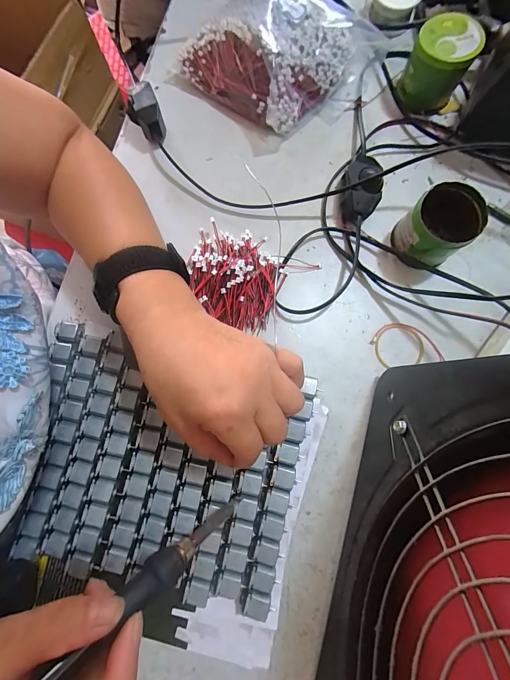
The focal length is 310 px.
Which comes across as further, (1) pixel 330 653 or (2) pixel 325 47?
(2) pixel 325 47

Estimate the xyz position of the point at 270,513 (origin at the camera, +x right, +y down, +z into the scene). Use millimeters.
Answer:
(12, 143, 256)

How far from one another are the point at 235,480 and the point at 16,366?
0.183 metres

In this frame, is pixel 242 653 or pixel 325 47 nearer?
pixel 242 653

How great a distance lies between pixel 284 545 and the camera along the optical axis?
261 mm

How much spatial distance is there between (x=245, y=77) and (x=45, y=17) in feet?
1.136

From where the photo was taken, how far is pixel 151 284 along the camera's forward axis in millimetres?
202

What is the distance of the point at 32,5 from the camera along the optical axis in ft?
1.347

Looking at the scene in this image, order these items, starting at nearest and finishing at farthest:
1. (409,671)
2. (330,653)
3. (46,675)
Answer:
1. (46,675)
2. (409,671)
3. (330,653)

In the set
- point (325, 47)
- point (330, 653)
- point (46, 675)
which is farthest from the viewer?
point (325, 47)

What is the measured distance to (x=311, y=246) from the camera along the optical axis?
0.321 m

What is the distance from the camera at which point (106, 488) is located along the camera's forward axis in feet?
0.836

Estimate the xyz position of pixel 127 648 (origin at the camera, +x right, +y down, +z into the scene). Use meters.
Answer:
(-0.064, 0.155, 0.149)

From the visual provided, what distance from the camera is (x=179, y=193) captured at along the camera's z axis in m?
0.328

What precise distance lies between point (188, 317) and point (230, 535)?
0.594ft

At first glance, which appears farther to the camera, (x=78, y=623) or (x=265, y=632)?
(x=265, y=632)

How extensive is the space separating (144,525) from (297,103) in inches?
16.58

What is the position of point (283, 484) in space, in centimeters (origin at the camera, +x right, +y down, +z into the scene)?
(2.3, 12.1, 26.0)

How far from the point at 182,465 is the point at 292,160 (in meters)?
0.325

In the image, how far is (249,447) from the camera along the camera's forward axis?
190 millimetres

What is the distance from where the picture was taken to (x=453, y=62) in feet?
1.005

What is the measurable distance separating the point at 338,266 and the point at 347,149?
0.127m

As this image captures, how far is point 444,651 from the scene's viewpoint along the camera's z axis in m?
0.157
